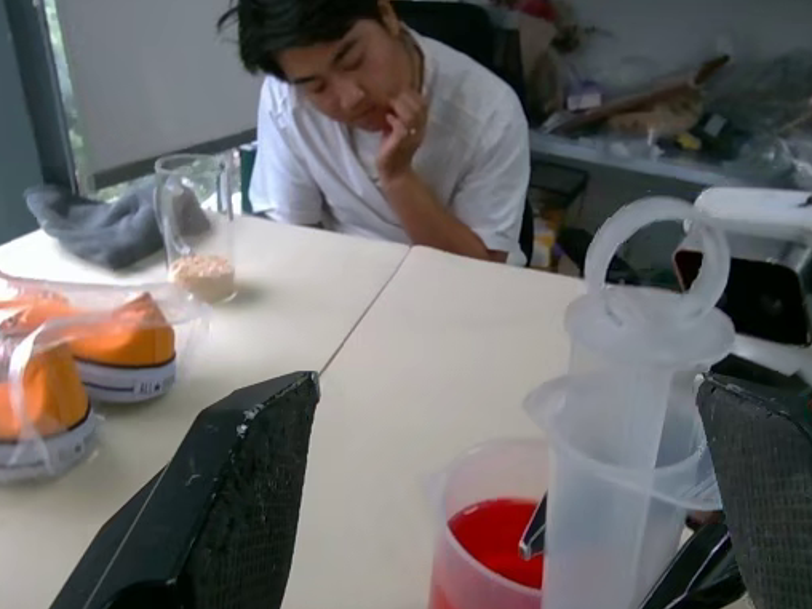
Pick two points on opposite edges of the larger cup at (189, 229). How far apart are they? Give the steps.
Actual size ≈ 6.0 cm
Endpoints: (161, 230), (231, 228)
Size in pixels = sqrt((231 - 161)^2 + (230 - 228)^2) = 70 px
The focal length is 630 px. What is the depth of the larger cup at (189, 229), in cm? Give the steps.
Distance from the camera = focal length * actual size / size in pixels = 630 * 6.0 / 70 = 54.0 cm
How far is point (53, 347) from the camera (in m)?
0.369
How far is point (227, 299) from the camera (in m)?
0.595
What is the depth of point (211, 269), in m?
0.575
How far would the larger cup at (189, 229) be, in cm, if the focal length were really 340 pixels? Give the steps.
Distance from the camera = focal length * actual size / size in pixels = 340 * 6.0 / 70 = 29.1 cm
